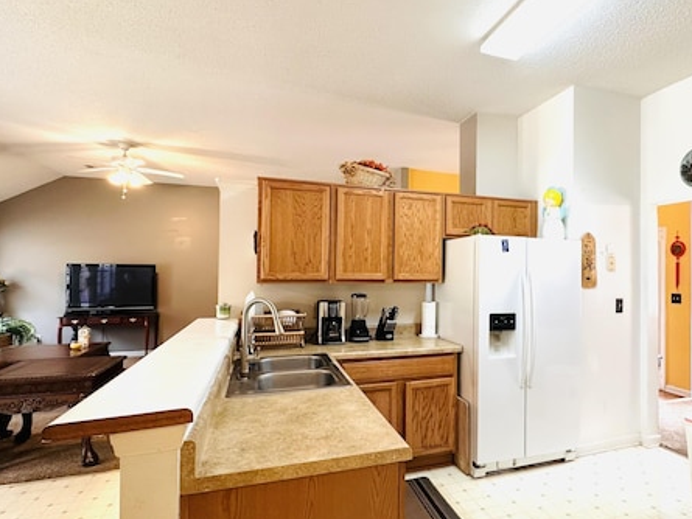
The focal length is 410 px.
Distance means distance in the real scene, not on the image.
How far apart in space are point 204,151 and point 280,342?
3.36 metres

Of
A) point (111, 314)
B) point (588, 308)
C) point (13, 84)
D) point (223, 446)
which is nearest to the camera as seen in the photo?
point (223, 446)

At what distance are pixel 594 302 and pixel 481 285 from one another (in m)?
1.12

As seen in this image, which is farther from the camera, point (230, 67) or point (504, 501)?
point (230, 67)

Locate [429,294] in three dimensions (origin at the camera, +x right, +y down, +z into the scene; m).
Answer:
(0.78, 0.32, 3.55)

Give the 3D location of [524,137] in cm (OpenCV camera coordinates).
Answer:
(172, -116, 365)

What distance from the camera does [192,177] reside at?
23.1 ft

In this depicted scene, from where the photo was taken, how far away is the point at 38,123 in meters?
4.66

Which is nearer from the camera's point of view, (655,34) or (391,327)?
(655,34)

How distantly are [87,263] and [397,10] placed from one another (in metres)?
6.84

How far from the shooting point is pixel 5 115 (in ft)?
14.6

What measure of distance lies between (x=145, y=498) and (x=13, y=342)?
6.35 metres

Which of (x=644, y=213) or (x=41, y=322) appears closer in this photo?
(x=644, y=213)

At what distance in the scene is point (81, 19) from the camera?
2.67 meters

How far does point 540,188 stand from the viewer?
3438mm

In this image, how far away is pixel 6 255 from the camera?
7.18 meters

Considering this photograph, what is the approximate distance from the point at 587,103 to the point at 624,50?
0.61 metres

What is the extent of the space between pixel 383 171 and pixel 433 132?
132 cm

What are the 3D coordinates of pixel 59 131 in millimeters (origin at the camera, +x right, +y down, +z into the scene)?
(-2993, -1369, 4893)

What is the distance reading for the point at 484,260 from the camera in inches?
110

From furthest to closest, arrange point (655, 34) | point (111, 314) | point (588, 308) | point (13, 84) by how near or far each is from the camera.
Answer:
point (111, 314), point (13, 84), point (588, 308), point (655, 34)

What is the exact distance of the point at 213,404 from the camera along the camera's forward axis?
5.33 ft

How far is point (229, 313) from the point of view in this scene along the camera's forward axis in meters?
3.36
